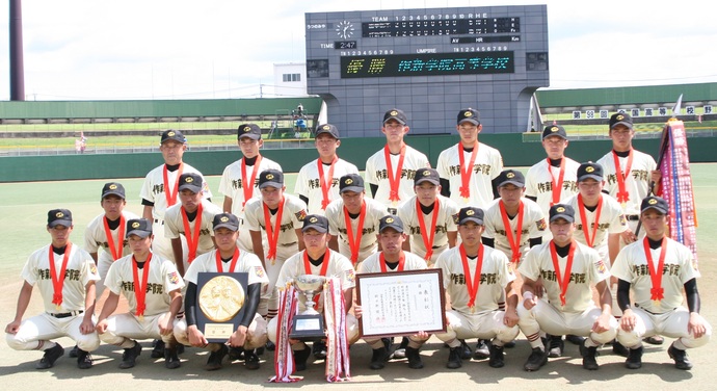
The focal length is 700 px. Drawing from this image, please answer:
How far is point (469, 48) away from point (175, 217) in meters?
31.4

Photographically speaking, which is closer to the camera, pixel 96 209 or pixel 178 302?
pixel 178 302

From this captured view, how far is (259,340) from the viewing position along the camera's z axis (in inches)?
252

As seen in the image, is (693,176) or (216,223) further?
(693,176)

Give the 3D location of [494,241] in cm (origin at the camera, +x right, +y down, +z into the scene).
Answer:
(142, 49, 738)

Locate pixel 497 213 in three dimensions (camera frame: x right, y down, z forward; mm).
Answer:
(1428, 187, 7223)

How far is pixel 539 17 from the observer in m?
36.7

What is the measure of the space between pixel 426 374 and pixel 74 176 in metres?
34.0

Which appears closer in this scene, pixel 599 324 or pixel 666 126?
pixel 599 324

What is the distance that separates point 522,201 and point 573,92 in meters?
45.8

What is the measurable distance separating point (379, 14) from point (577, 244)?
31719 mm

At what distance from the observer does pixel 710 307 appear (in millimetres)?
7883

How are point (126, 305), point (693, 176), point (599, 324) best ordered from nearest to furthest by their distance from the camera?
point (599, 324), point (126, 305), point (693, 176)

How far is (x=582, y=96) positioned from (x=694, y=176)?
23426mm

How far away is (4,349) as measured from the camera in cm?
714

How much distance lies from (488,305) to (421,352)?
2.69 feet

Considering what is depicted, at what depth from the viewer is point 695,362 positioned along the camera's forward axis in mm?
6109

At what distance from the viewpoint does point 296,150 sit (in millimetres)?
36531

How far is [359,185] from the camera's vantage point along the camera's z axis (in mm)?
7059

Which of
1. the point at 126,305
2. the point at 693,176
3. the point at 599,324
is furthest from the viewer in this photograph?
the point at 693,176

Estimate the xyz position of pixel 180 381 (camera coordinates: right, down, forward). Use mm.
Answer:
(-1522, 1585, 5996)

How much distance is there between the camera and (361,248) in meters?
7.51

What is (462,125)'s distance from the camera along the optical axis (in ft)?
25.9
